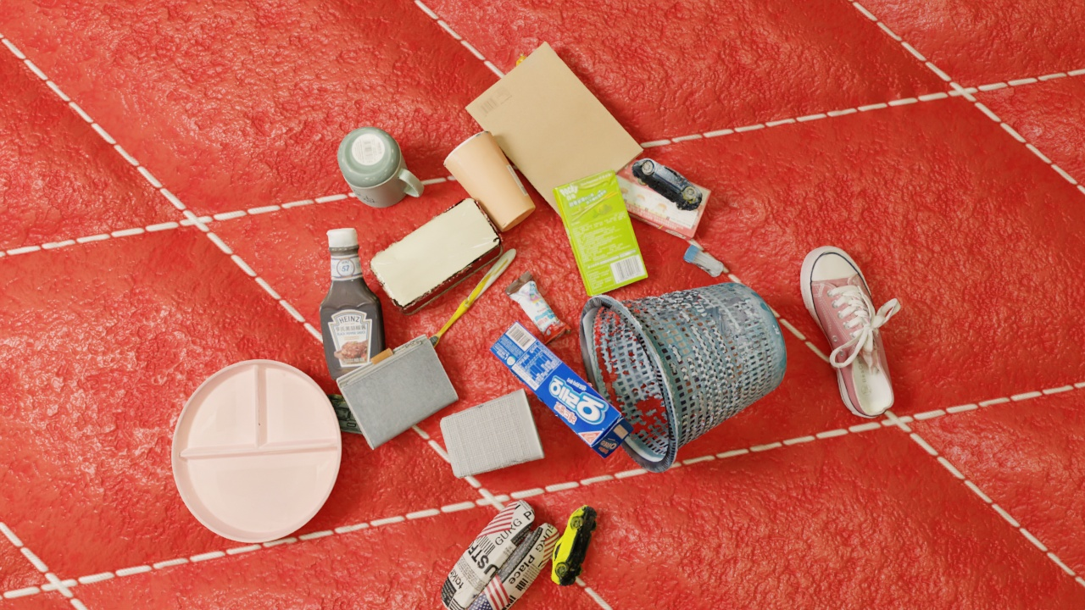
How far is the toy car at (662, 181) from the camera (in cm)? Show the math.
Edges: (635, 162), (699, 205)
Physical size ≈ 10.4 cm
Size in the image = √((699 − 635)² + (205 − 162)²) = 77 px
Focal length ≈ 780 px
Depth = focal length × physical size ÷ size in the image = 780 × 10.4 ÷ 77 = 105.4 cm
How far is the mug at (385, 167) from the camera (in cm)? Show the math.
Edges: (353, 130), (396, 203)
Physical size ≈ 11.4 cm
Size in the image = √((396 − 353)² + (203 − 130)²) = 85 px
Depth = focal length × physical size ÷ size in the image = 780 × 11.4 ÷ 85 = 104.6 cm
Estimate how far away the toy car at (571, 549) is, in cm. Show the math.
Edges: (586, 505), (560, 585)
Physical size ≈ 10.8 cm
Size in the image = √((586 − 560)² + (585 − 505)²) = 84 px
Depth = focal length × physical size ÷ size in the image = 780 × 10.8 ÷ 84 = 100.3 cm
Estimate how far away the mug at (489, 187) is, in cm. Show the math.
Edges: (462, 142), (521, 221)
Physical size ≈ 13.5 cm
Size in the image = √((521 − 462)² + (221 − 142)²) = 99 px
Depth = focal length × physical size ÷ size in the image = 780 × 13.5 ÷ 99 = 106.4 cm
